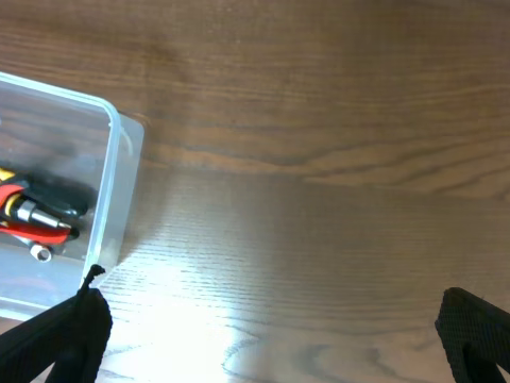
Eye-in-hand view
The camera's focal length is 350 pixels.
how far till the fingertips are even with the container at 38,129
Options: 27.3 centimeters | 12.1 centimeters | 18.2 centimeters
27.3 centimeters
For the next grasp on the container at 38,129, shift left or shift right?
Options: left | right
left
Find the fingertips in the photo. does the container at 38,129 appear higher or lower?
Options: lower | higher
higher
